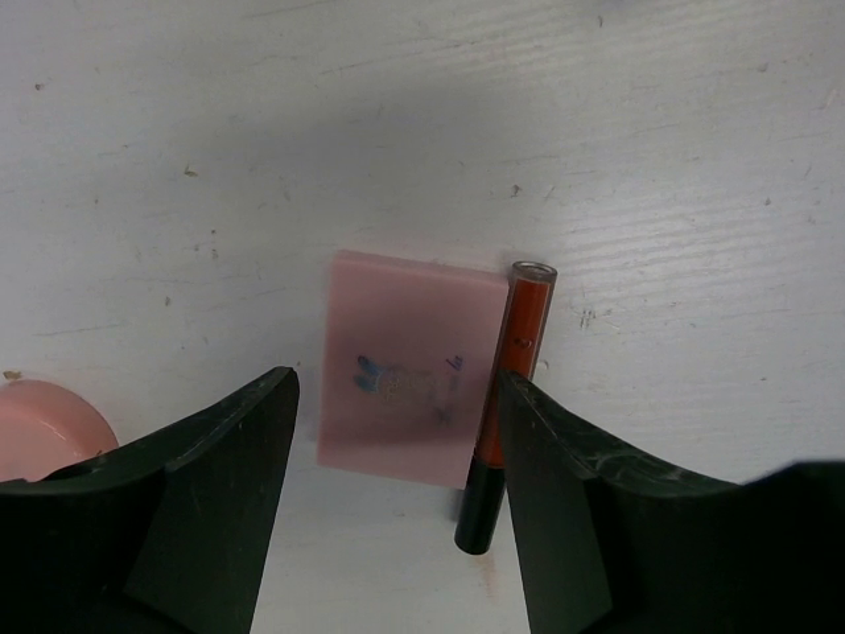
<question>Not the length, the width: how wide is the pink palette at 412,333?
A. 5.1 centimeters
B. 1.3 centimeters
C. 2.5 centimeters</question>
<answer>A</answer>
